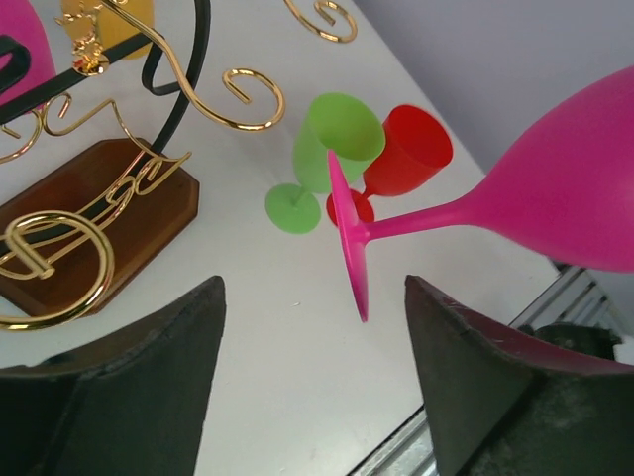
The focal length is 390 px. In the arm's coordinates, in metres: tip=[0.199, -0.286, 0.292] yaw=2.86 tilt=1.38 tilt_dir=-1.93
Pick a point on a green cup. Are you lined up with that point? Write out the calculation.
Green cup: pixel (340, 124)
Spot straight below the gripper: (210, 383)
Gap right in the picture ≈ 0.085 m
Gap up in the picture ≈ 0.246 m
Picture right, in the arm's axes = (cos(yaw), sin(yaw)) = (cos(2.86), sin(2.86)) = (-0.961, 0.278)
Picture up, in the arm's axes = (-sin(yaw), cos(yaw)) = (-0.278, -0.961)
Move = gap right · picture right + gap up · picture up = 0.085 · (-0.961, 0.278) + 0.246 · (-0.278, -0.961) = (-0.150, -0.213) m
New position = tip + move = (0.199, -0.286) + (-0.150, -0.213) = (0.049, -0.499) m
Distance to move = √((-0.150)² + (-0.213)²) = 0.261 m
Lined up (within 0.02 m)? 0.261 ≥ 0.02, so no
